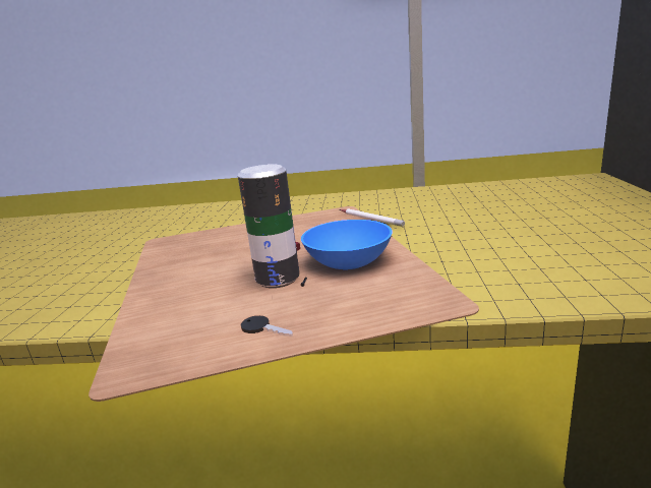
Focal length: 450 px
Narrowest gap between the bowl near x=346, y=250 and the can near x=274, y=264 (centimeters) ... 1.1
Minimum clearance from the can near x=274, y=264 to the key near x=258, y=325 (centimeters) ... 6.4
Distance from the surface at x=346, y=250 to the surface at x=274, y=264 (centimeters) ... 8.2
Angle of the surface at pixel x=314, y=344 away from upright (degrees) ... 89
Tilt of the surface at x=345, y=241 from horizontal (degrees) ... 46
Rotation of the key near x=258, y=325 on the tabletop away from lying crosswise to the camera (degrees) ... 17
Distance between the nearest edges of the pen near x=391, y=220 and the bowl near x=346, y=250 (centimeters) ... 8.7
